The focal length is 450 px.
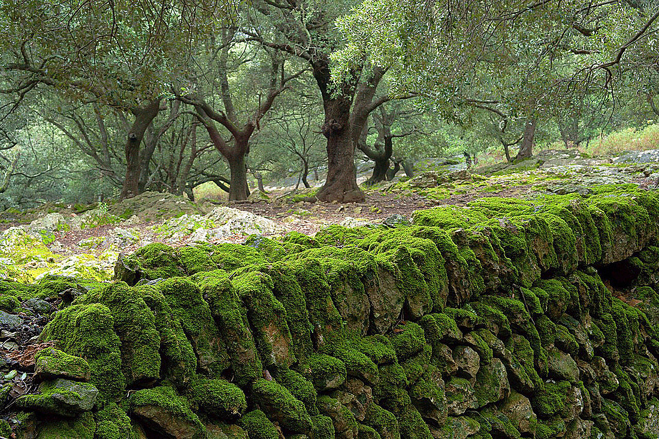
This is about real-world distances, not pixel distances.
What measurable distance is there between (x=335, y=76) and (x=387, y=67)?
135 cm

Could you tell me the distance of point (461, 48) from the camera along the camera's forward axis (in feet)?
24.8

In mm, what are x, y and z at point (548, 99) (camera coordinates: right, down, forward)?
(4218, -2308, 8727)

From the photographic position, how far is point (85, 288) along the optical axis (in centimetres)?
315

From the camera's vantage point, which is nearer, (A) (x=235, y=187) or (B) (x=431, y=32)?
(B) (x=431, y=32)

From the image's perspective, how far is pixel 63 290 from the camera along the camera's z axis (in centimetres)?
316

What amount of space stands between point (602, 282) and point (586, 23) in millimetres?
7472

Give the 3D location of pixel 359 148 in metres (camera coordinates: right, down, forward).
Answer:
(1.35, -3.25, 20.64)

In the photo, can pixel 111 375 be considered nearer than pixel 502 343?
Yes

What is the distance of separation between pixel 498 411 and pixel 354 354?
68.3 inches

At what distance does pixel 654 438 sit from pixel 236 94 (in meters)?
18.9

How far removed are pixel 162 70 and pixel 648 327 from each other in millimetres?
7749

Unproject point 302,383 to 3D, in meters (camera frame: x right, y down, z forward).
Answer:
(-0.17, 1.04, 2.86)

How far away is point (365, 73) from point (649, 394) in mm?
9071

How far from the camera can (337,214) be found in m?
10.8

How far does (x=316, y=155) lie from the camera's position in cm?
2612

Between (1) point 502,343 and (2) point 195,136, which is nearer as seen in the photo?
(1) point 502,343

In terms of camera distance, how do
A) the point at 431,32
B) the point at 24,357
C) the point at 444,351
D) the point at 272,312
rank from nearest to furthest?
the point at 24,357
the point at 272,312
the point at 444,351
the point at 431,32

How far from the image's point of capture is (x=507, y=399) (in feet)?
13.8

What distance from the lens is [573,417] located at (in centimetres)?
452

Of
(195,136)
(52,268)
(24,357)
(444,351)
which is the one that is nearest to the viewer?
(24,357)

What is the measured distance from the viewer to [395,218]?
5.57 meters

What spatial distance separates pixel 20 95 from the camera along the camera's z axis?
40.3ft
